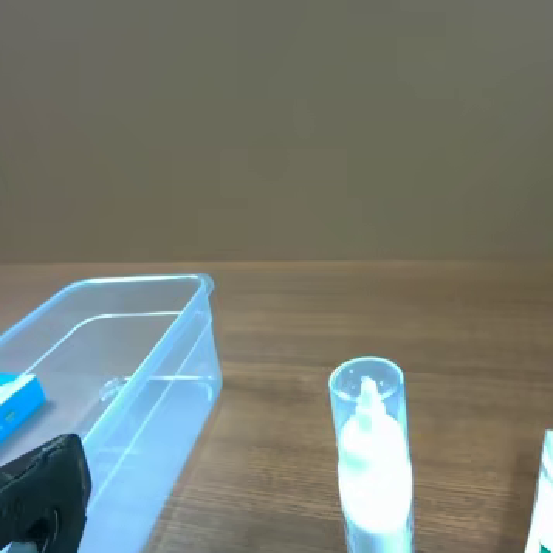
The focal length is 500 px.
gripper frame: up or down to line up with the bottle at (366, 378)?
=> Down.
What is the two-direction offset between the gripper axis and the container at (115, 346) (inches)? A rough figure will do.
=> Left: 8 in / down: 6 in.
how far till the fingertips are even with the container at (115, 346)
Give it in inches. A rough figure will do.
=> About 12 in.
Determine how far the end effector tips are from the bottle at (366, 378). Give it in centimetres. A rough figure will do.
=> About 10 cm.
